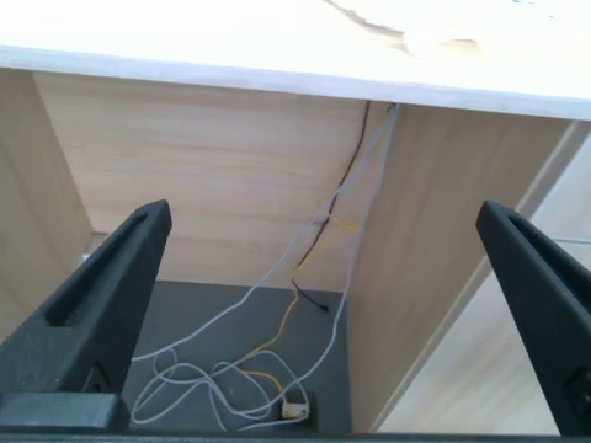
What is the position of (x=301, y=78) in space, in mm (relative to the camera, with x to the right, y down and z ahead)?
(3, -105, 297)

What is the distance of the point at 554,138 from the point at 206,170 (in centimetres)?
72.4

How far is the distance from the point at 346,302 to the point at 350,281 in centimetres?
6.7

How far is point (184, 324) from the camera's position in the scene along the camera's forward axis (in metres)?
1.120

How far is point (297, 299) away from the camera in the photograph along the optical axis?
1187mm

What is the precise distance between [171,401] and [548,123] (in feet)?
3.263

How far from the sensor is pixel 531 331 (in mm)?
103

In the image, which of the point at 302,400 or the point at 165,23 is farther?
the point at 302,400

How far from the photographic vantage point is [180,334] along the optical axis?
110.2 cm

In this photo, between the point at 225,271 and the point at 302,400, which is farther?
the point at 225,271

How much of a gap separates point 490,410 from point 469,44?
63.2 cm

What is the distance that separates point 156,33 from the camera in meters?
0.299

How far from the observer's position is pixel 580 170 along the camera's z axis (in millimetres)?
360

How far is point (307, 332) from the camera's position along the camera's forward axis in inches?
44.48

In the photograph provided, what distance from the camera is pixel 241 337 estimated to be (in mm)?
1107

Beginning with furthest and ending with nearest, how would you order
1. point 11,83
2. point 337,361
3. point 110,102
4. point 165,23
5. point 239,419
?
point 337,361, point 239,419, point 110,102, point 11,83, point 165,23

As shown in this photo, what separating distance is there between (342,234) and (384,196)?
0.222 m

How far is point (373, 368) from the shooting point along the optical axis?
0.839 m

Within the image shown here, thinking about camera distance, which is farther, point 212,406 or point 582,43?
point 212,406

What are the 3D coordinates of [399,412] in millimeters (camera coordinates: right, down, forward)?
(184, 342, 712)

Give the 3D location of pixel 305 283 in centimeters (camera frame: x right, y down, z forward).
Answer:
(2.8, 18.7, 120.0)

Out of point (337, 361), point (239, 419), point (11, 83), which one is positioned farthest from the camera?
point (337, 361)

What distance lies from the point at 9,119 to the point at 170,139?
286 mm
